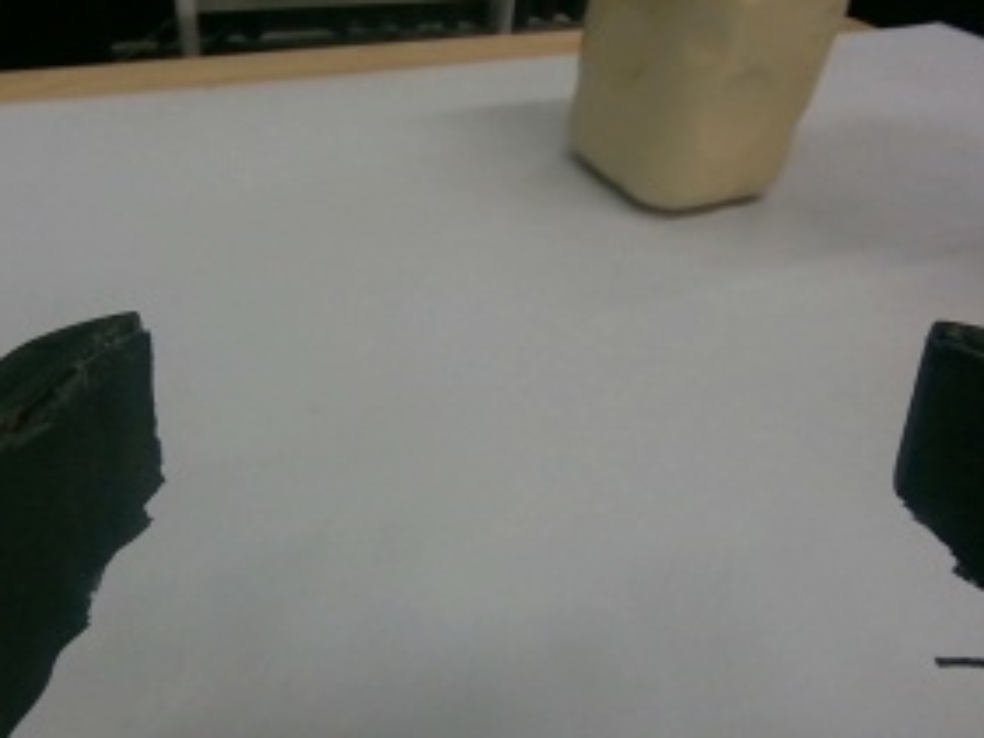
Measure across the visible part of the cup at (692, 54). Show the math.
True size ~ 9.9 cm
Endpoints: (584, 32), (817, 81)
Size in pixels = sqrt((817 - 584)**2 + (81 - 32)**2) = 238 px
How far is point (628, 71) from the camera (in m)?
0.317
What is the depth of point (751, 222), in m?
0.340
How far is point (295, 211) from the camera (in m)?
0.313
